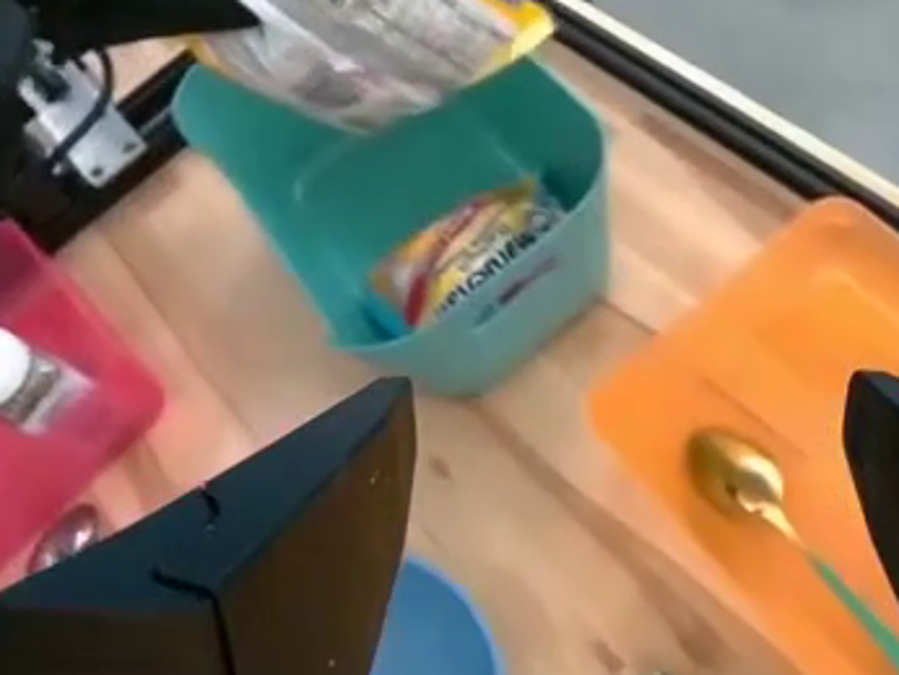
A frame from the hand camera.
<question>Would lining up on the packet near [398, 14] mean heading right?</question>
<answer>no</answer>
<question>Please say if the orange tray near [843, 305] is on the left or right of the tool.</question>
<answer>right</answer>
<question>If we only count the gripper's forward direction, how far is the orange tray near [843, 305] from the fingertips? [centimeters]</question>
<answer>36.6 cm</answer>
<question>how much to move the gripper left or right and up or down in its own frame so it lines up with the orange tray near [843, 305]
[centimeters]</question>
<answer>14.9 cm to the right; 13.4 cm down</answer>
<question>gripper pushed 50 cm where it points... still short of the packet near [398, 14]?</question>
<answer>no</answer>
